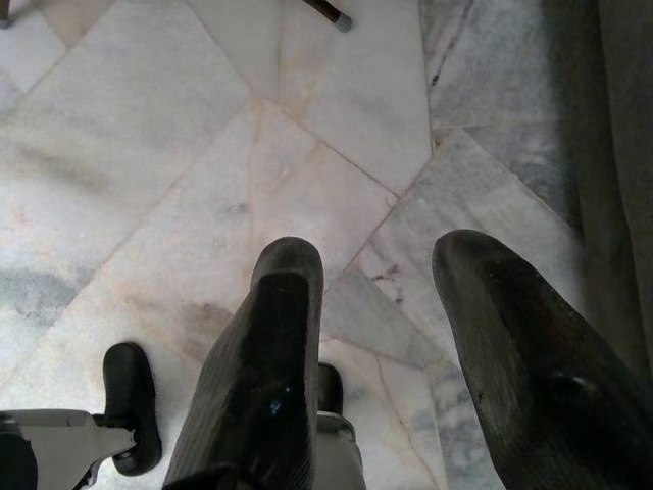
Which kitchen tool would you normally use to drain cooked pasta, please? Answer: A colander
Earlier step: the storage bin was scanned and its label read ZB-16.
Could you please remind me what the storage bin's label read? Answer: ZB-16
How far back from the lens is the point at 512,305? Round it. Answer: Approximately 7 cm
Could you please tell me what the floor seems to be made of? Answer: The floor seems to be made of polished marble or a similar veined stone.
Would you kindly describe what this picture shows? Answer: Two dark, ribbed gripper fingers reach out over a pale, veined stone floor, with some black and grey parts at the lower left and a dark upright surface on the right.
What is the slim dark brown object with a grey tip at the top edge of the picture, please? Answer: It looks like the bottom of a furniture leg.
